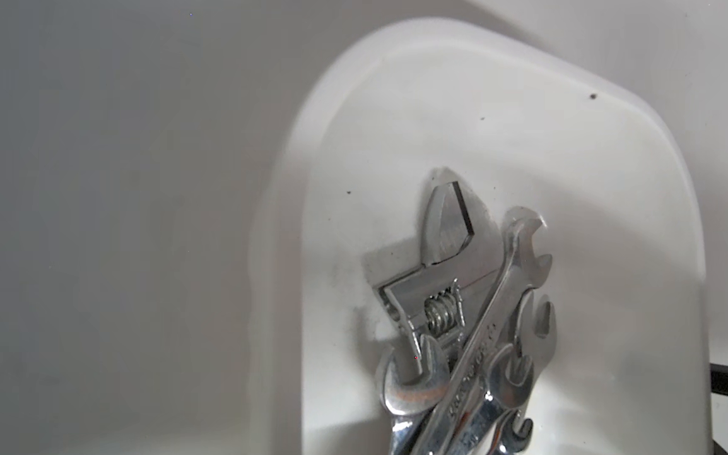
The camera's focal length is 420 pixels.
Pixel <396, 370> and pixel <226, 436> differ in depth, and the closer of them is pixel <226, 436>.
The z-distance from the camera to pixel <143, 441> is 12.1 cm.
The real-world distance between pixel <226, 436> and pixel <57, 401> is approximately 4.3 cm.
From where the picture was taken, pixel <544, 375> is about 18.6 cm away.
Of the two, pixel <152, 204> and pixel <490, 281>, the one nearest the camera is pixel <152, 204>.
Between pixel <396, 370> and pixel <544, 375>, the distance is 8.1 cm.
